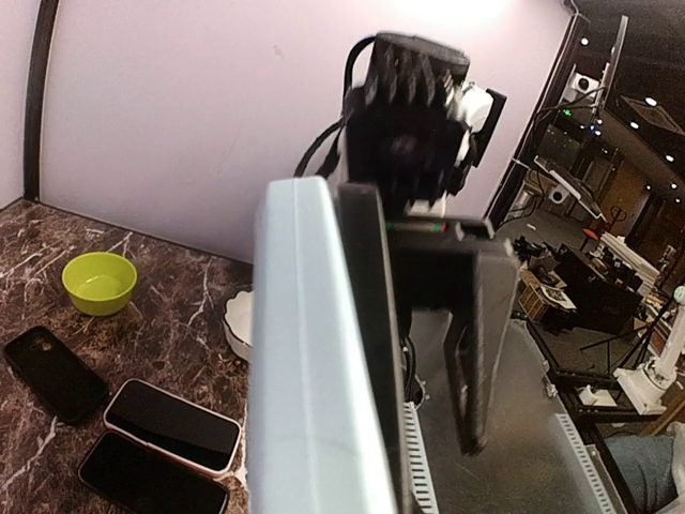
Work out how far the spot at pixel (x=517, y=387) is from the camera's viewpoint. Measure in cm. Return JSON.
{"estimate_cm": 62.8}
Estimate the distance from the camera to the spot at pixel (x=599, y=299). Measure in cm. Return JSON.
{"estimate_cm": 288.8}
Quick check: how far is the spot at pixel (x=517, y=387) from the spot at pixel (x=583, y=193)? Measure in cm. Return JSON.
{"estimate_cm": 39.9}
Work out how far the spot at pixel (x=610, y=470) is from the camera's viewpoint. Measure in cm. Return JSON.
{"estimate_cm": 47.8}
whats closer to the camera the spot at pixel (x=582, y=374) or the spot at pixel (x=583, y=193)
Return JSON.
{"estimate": "spot at pixel (x=583, y=193)"}
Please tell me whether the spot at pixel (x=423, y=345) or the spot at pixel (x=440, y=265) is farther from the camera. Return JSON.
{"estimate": "spot at pixel (x=423, y=345)"}
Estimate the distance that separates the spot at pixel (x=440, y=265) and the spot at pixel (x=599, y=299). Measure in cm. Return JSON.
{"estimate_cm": 373.9}
